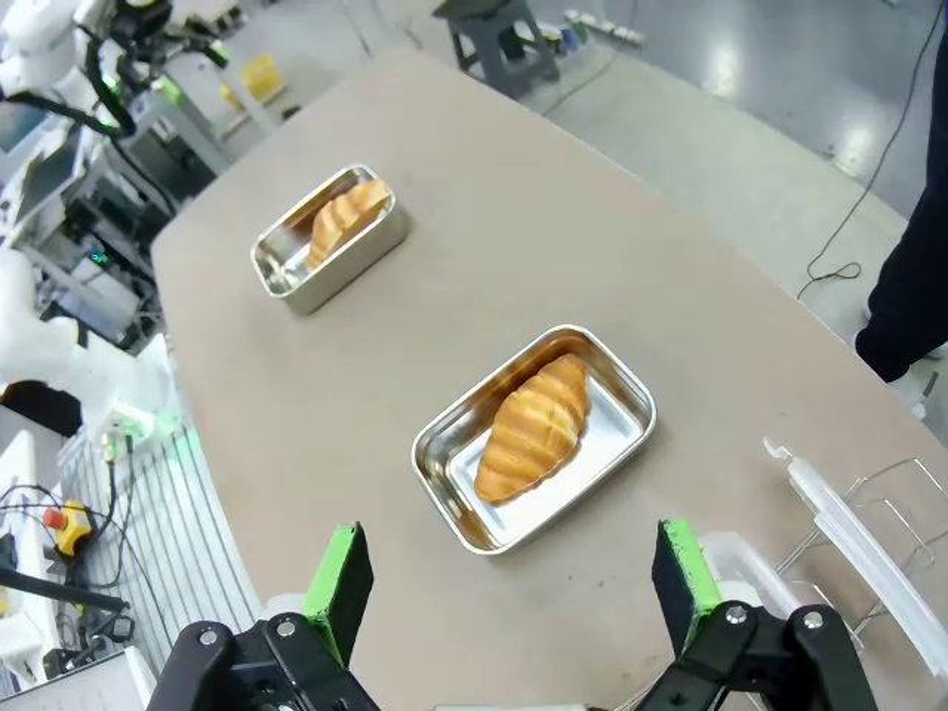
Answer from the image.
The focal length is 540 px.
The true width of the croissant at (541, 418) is 7.0 centimeters.
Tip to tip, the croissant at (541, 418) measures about 13.1 centimeters.
